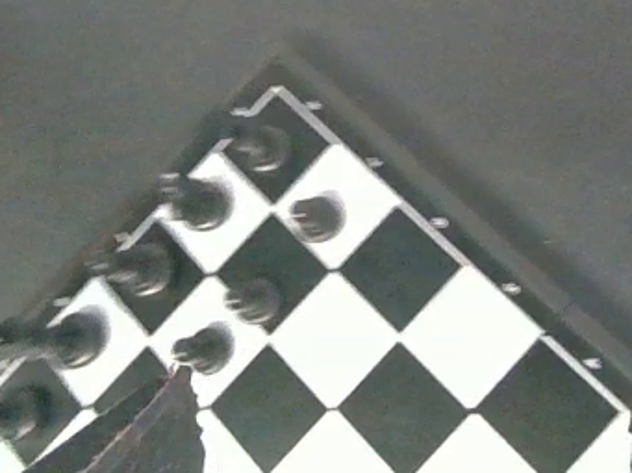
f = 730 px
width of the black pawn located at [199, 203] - 1.7 cm
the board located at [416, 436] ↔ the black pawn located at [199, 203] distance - 10.4 cm
